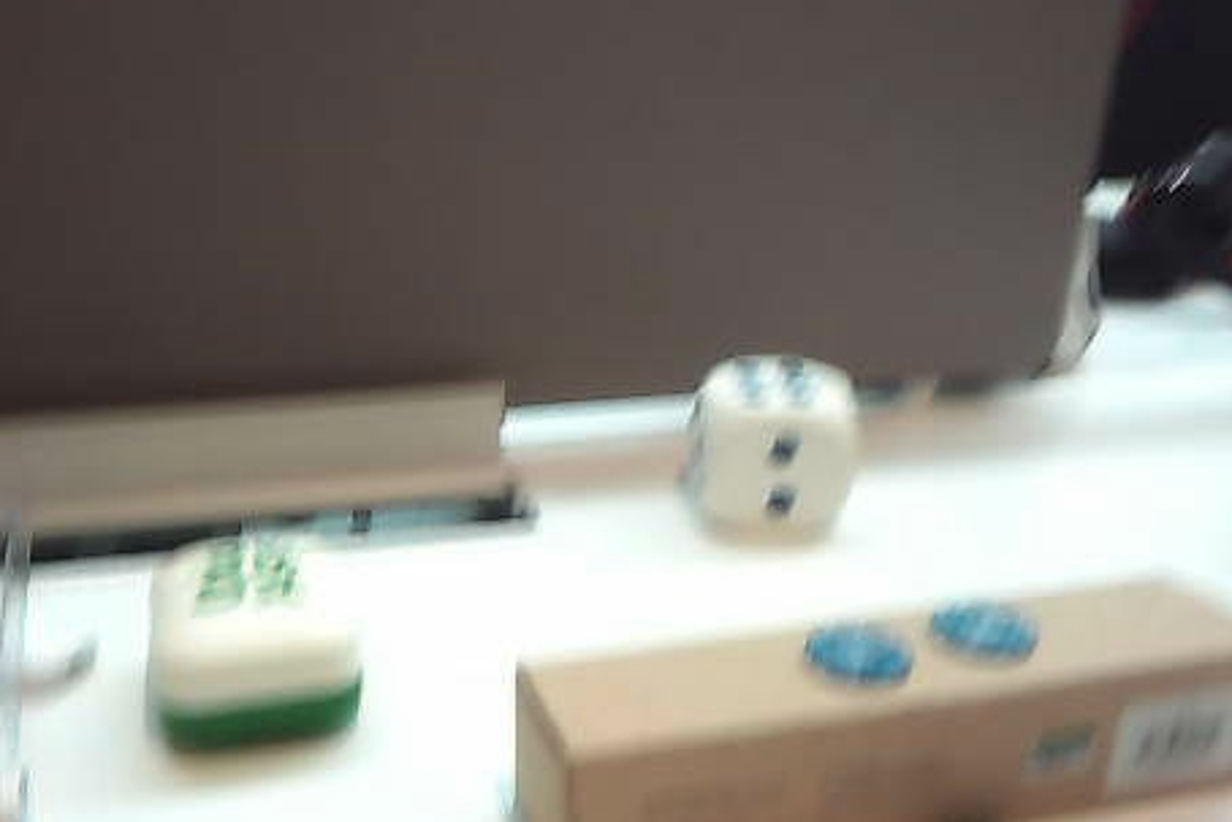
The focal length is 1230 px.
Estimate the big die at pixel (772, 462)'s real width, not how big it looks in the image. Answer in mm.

91 mm

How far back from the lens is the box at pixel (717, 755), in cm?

42.3 cm

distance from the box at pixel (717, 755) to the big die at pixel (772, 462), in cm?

29.4 cm

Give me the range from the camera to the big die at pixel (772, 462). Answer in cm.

68.3 cm

